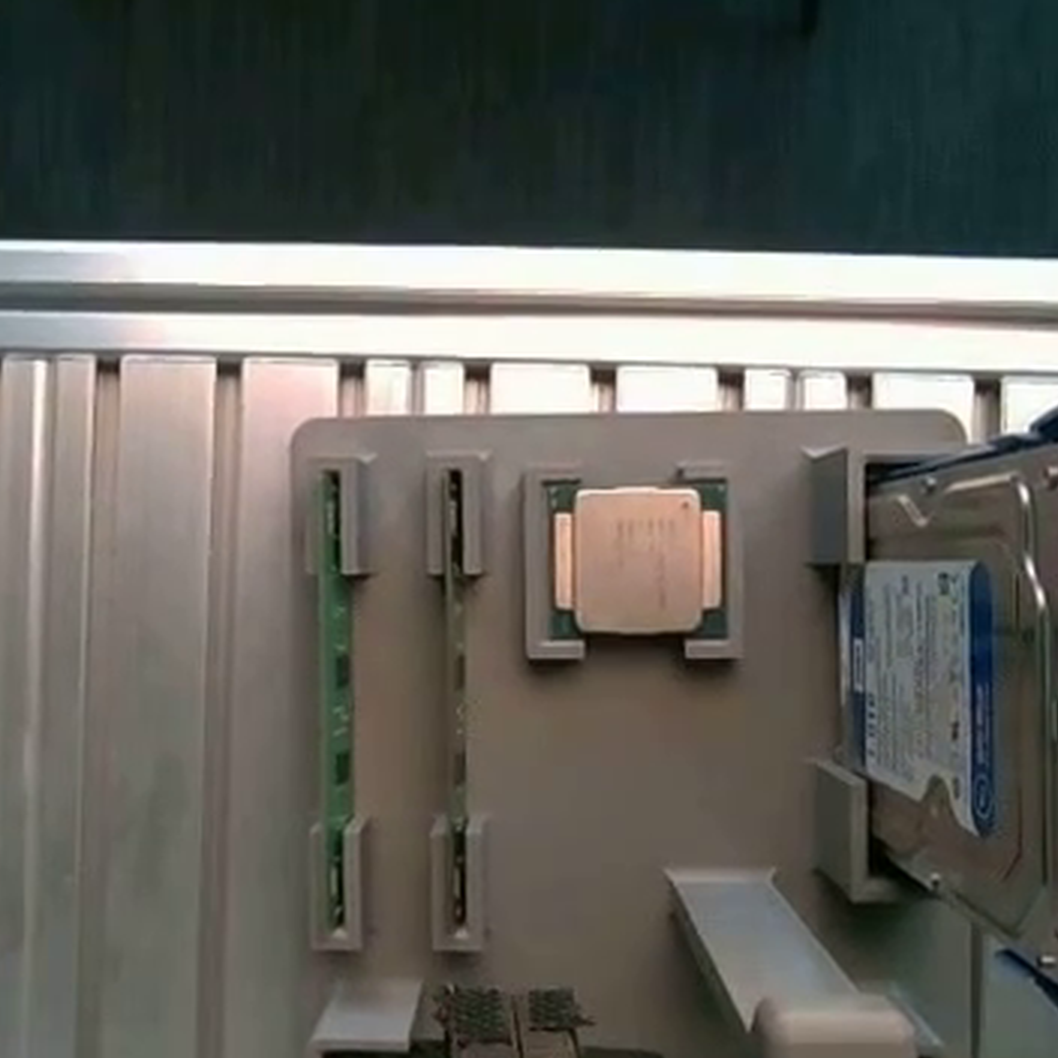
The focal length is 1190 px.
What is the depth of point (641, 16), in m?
1.220
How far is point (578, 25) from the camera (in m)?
1.222
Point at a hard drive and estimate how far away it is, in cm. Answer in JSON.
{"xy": [1014, 716], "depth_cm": 23.5}
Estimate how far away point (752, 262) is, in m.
0.374
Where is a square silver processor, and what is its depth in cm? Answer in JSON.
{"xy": [632, 578], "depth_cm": 35.3}
